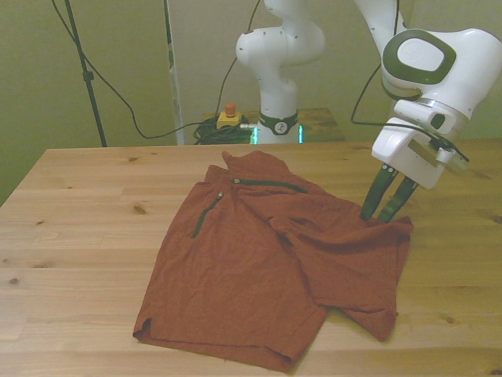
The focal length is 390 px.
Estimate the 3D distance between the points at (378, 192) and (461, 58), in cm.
24.4
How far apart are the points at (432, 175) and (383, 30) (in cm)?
29.5
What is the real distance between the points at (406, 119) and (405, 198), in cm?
16.4
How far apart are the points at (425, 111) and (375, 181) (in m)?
0.135
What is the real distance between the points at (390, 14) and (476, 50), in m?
0.201
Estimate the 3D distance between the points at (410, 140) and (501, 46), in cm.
19.8
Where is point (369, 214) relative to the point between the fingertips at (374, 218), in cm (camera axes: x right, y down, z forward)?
-2.2, -1.1, -3.5
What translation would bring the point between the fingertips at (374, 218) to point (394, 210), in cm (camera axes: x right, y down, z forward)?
4.0, -1.3, 1.0
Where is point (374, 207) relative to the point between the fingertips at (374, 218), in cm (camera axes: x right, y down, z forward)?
-1.5, -2.3, -3.8
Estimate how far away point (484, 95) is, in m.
0.618
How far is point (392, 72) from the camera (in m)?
0.651
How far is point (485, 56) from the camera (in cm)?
59.9
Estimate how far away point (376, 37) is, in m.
0.770
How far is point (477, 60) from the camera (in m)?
0.602
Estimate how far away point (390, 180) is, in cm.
64.5
